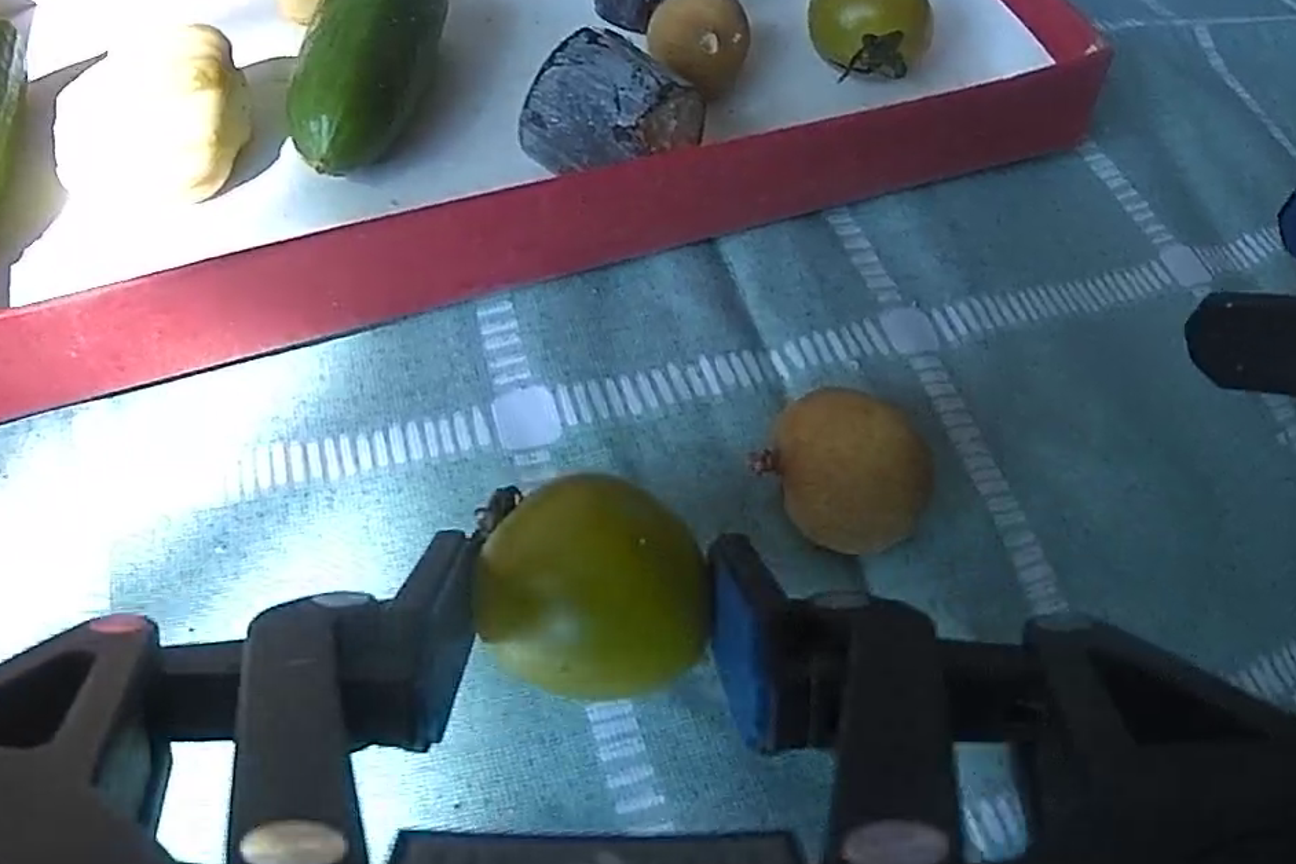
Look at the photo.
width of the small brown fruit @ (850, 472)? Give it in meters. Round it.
0.03 meters.
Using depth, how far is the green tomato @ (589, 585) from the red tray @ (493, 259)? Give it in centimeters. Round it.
9 centimeters.
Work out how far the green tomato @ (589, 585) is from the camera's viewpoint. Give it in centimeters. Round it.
13 centimeters.
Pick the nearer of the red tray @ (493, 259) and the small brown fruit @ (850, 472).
The small brown fruit.
